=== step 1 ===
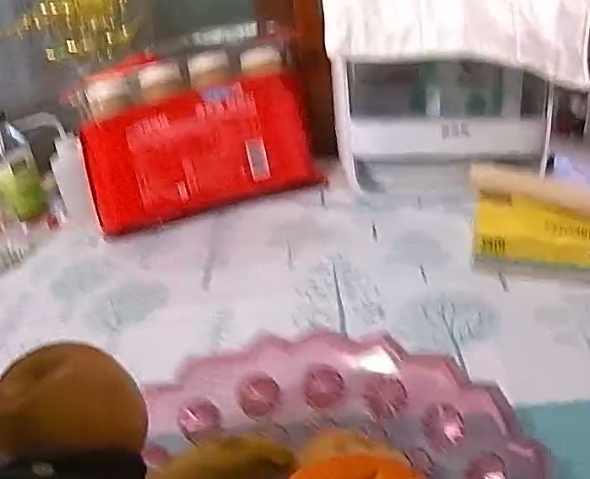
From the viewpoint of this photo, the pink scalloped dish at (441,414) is 11.4 inches away.
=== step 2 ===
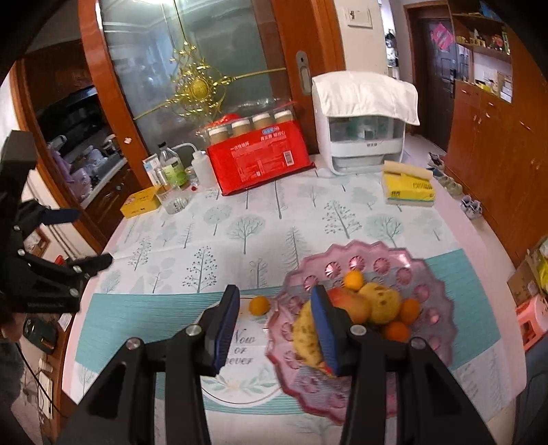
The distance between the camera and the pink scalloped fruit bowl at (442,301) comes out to 8.8 inches.
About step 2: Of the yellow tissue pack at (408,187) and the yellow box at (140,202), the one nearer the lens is the yellow tissue pack.
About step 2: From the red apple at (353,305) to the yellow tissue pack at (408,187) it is 14.2 inches.
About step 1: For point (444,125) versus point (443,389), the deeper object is point (444,125).
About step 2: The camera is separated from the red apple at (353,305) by 9.0 inches.
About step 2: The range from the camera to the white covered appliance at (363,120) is 18.0 inches.
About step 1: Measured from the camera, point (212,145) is 25.2 inches away.
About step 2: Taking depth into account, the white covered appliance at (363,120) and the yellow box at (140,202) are 30.4 inches apart.
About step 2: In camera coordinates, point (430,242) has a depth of 14.3 inches.
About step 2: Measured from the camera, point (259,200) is 22.3 inches away.
